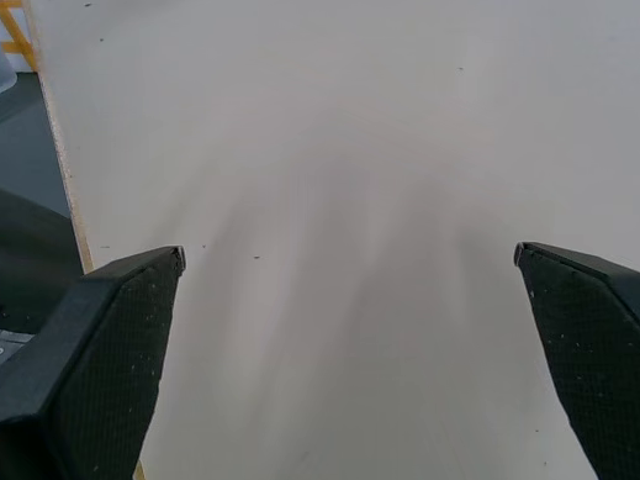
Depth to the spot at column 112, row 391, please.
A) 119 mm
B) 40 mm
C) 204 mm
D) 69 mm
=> D)
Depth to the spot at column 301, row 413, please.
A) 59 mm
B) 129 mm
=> B)
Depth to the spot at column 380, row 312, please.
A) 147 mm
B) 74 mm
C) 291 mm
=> A)
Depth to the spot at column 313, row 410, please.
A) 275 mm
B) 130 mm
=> B)
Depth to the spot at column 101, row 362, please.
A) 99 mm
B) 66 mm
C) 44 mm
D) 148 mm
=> B)
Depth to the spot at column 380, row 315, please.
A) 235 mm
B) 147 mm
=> B)
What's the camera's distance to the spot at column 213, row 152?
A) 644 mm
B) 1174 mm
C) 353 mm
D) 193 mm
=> D)
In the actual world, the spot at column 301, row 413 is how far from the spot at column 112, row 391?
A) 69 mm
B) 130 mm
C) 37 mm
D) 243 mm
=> A)
